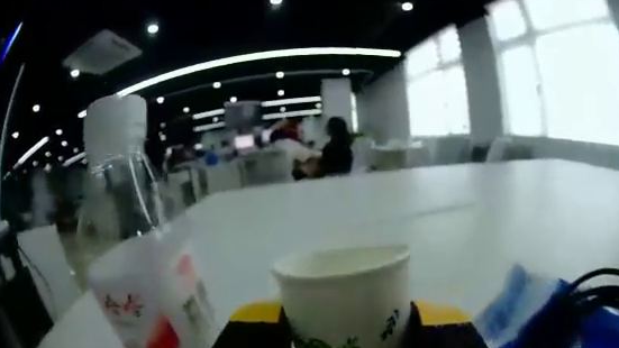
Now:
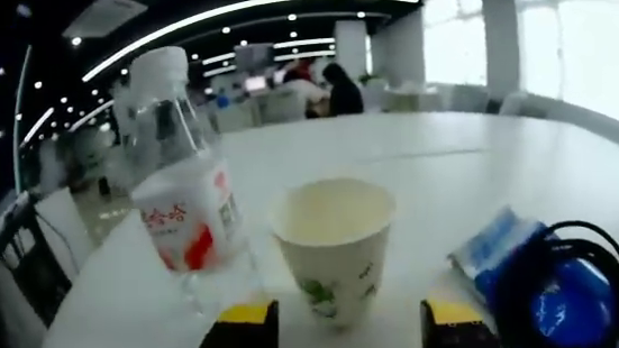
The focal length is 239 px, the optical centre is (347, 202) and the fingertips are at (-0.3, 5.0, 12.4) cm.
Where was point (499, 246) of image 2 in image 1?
[517, 312]
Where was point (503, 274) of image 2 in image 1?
[526, 340]
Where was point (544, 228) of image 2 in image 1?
[565, 285]
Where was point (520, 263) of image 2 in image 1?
[543, 326]
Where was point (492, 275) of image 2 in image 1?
[514, 345]
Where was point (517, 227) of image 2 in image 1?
[532, 286]
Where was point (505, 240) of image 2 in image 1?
[522, 304]
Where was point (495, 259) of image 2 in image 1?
[516, 328]
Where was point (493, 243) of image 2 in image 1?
[509, 309]
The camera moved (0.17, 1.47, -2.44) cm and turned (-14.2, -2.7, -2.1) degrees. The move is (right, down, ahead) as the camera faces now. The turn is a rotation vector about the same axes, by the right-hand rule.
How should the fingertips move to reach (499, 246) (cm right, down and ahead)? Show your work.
In image 1: (517, 312)
Lens distortion: too large to triangulate
Depth ≈ 16.6 cm
Right of the camera ≈ 12.5 cm
Down from the camera ≈ 3.6 cm
From the fingertips = (right, down, depth) - fingertips = (12.5, 3.6, 16.6) - (-0.3, 5.0, 12.4) = (12.8, -1.4, 4.2) cm
Between the fingers? no
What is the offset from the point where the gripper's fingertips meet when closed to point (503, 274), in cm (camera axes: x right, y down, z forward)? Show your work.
In image 1: (526, 340)
Lens distortion: too large to triangulate
Depth ≈ 13.4 cm
Right of the camera ≈ 10.8 cm
Down from the camera ≈ 5.0 cm
From the fingertips = (right, down, depth) - fingertips = (10.8, 5.0, 13.4) - (-0.3, 5.0, 12.4) = (11.1, 0.0, 1.0) cm
Between the fingers? no
